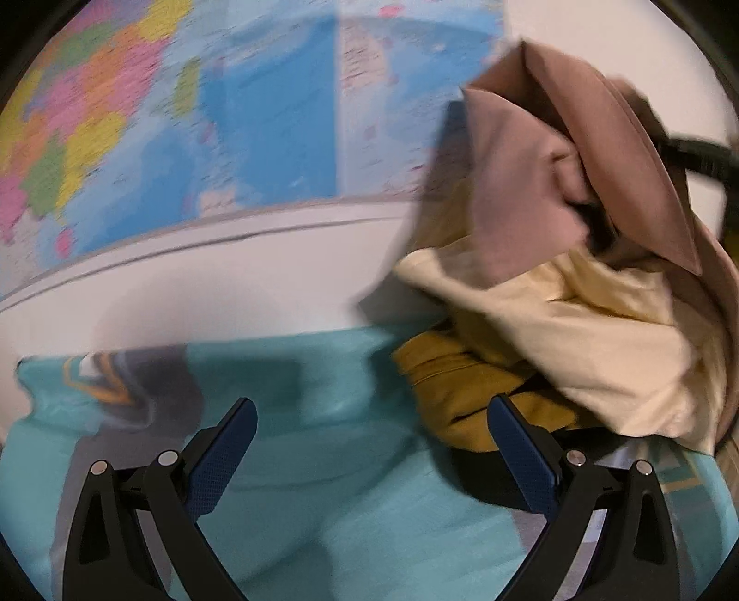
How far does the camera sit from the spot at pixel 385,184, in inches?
That's 7.4 in.
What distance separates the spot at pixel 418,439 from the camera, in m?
Depth: 0.202 m.
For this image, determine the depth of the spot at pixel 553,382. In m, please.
0.136 m or so.
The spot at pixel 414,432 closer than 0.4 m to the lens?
yes
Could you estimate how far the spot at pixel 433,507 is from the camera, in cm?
That's 16.0 cm.
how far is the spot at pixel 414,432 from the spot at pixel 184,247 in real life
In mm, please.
Somewhere around 231 mm.
